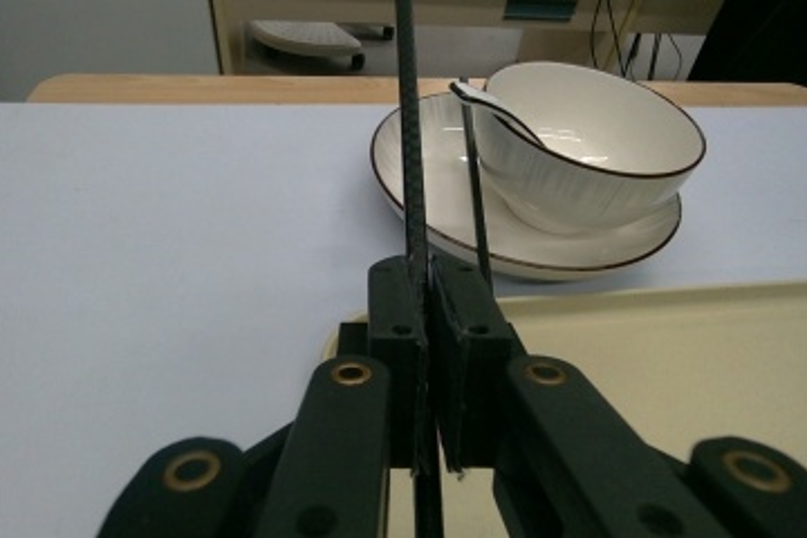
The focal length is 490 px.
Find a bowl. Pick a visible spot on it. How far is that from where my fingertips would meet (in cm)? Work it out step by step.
Where the fingertips would meet: at (411, 301), depth ≈ 11.4 cm
Bowl: at (588, 184), depth ≈ 22.2 cm
Ahead = object depth - fingertip depth = 22.2 - 11.4 = 10.8 cm
Right of the fingertips ≈ 9.0 cm
Down from the fingertips ≈ -4.6 cm
Straight-line distance = √(ahead² + right² + down²) = √(10.8² + 9.0² + (-4.6)²) = 14.8 cm
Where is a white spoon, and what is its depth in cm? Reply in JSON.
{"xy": [469, 95], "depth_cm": 21.4}
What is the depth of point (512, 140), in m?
0.23
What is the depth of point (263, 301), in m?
0.24
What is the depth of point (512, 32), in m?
2.19
